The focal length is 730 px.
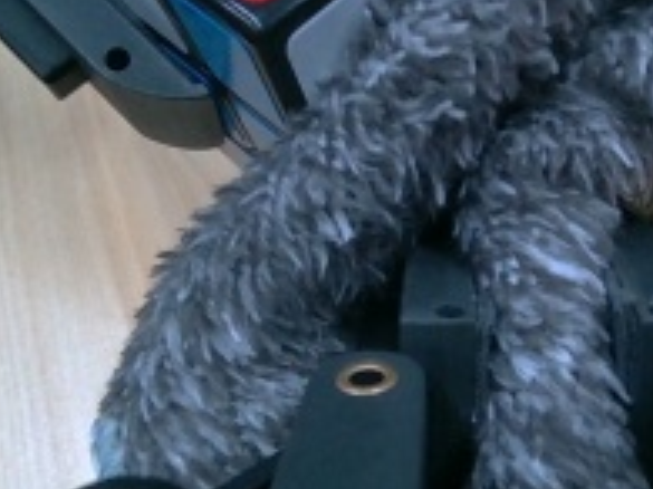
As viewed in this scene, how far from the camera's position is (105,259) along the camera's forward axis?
248 millimetres

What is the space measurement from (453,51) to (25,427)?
0.181 metres

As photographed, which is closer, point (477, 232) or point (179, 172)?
point (477, 232)

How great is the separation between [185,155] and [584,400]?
0.722 feet

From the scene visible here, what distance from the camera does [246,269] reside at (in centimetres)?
8.7

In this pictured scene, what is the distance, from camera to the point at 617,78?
80 mm

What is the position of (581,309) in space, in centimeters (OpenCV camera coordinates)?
(2.8, 0.7, 7.6)

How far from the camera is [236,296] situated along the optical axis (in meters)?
0.087

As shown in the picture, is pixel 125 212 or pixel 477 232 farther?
pixel 125 212

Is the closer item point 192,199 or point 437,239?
point 437,239

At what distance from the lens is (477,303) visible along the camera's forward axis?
80mm

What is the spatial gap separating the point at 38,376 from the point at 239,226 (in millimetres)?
158

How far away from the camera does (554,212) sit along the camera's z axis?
0.268ft

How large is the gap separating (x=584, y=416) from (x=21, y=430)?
0.181 meters

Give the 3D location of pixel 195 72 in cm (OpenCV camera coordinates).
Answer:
(-2.0, -2.7, 11.7)

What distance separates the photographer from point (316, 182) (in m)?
0.084

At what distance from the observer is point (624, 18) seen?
0.263ft

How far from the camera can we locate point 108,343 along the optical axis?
22.8 cm

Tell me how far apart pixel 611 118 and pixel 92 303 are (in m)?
0.190

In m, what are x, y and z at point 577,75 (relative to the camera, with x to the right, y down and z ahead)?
(0.030, -0.020, 0.082)

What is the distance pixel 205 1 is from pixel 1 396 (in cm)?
15.9
